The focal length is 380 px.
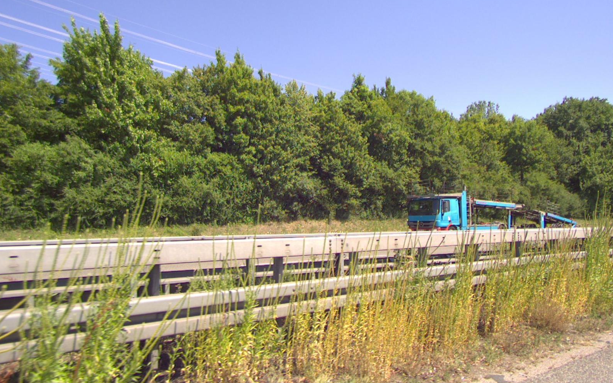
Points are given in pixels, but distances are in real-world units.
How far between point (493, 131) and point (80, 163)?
52058mm

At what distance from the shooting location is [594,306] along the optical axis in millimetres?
5806

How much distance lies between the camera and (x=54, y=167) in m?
21.5

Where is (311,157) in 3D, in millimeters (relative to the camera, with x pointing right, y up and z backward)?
(384, 2924, -34522)

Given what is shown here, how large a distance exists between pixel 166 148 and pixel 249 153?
594cm

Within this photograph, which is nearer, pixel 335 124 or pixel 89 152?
pixel 89 152

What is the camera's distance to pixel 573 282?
5.56 m

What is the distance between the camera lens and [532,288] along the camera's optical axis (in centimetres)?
556

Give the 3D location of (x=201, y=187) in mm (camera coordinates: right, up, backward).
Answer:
(-7438, 273, -26510)

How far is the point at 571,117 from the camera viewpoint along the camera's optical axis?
63.0m

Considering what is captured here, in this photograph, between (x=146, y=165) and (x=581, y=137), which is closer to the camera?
(x=146, y=165)

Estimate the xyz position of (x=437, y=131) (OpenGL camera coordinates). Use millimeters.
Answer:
(15961, 6952, -47800)

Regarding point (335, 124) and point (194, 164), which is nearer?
point (194, 164)

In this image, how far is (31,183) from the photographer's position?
2096 cm

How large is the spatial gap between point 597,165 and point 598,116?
28.6ft

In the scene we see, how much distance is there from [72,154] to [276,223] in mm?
14593

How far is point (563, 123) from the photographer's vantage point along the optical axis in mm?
63500

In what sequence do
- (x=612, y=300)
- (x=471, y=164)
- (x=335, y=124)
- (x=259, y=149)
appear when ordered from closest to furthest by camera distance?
(x=612, y=300), (x=259, y=149), (x=335, y=124), (x=471, y=164)

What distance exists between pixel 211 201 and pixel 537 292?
24.0 metres

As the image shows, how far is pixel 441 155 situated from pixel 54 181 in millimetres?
34420

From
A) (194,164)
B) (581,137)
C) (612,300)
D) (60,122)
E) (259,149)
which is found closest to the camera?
(612,300)

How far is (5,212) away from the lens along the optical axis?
2004 centimetres

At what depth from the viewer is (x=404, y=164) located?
137 feet
